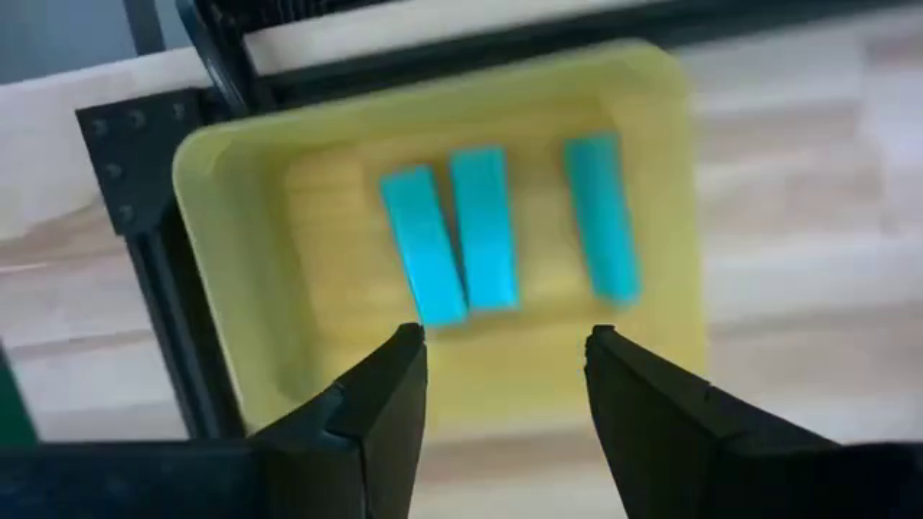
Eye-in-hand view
Query: What is the two-direction offset between the gripper axis and the yellow tray located at (277, 173)? Round it.
Result: Left 10 cm, then up 2 cm
Query: How much farther forward along the tool axis is the yellow tray located at (277, 173) than the fingertips? Round it.
Result: 14 cm
Query: Compute the distance along the gripper's forward axis from the finger tips to the cyan block located at (408, 186). Round it.
Result: 12 cm
Query: Which way in the onboard image, up or down, gets the tool pointing at the cyan block located at (408, 186)?
Result: Up
Query: How far should you strafe to line up with the cyan block located at (408, 186)? Round it.
Result: Left 4 cm
